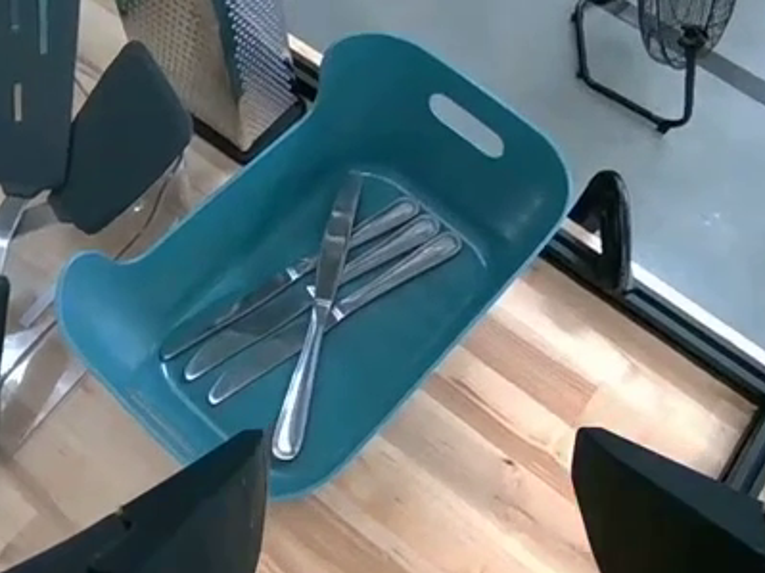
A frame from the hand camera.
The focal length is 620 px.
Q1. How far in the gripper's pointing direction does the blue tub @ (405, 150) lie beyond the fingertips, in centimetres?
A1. Roughly 38.3 cm.

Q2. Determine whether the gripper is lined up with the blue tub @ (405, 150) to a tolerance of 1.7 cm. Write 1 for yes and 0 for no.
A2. 0

